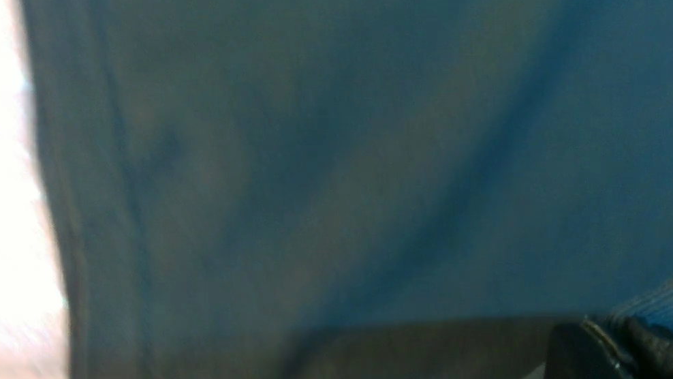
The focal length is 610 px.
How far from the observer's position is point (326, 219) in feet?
0.816

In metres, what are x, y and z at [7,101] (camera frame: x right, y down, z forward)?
(-0.118, -0.032, 0.232)

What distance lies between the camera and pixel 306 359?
249 millimetres

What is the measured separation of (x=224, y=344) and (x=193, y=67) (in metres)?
0.108

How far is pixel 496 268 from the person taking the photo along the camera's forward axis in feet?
0.842

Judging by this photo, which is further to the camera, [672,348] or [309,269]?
[309,269]

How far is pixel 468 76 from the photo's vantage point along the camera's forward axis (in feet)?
0.824

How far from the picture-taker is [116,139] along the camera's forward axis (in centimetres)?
23.7

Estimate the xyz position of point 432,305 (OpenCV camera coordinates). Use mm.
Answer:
(40, 49, 255)

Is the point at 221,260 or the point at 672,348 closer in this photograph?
the point at 672,348

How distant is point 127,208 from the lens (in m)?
0.237

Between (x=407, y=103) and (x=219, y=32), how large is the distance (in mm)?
77

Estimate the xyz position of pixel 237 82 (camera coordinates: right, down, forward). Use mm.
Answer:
(-38, -41, 240)

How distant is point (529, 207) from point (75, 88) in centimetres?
18.5

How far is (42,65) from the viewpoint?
0.235m

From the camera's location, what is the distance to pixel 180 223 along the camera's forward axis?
0.791 ft

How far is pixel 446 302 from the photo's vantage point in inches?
10.06

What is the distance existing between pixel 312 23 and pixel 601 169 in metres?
0.136

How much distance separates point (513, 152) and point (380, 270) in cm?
7.5

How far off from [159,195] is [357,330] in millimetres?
95

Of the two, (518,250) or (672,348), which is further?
(518,250)
